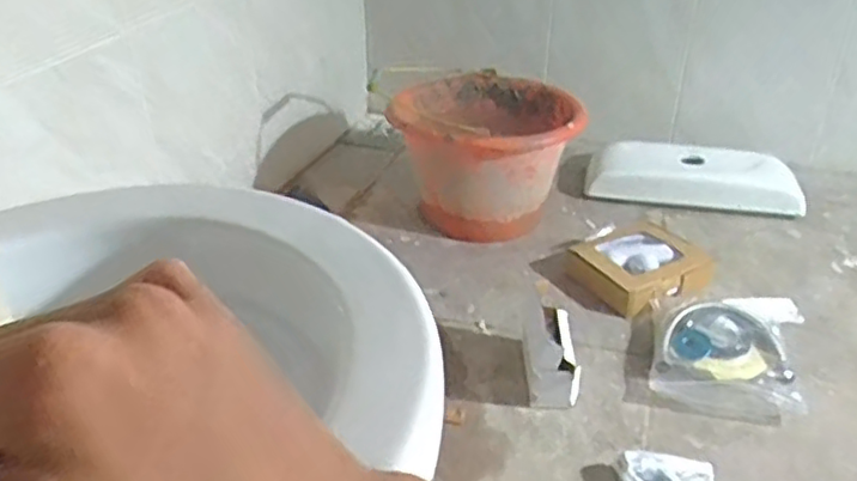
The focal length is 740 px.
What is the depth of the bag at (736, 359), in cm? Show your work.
Edges: (649, 376), (796, 376)
Real span ≈ 18.0 cm
Span in pixels = 796 - 649 = 147 px
Distance = focal length · real span / span in pixels = 740 · 18.0 / 147 = 90.6 cm
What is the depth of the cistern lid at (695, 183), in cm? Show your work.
Edges: (586, 169), (802, 190)
Real span ≈ 36.4 cm
Span in pixels = √((802 - 586)² + (190 - 169)²) = 217 px
Distance = focal length · real span / span in pixels = 740 · 36.4 / 217 = 124.1 cm
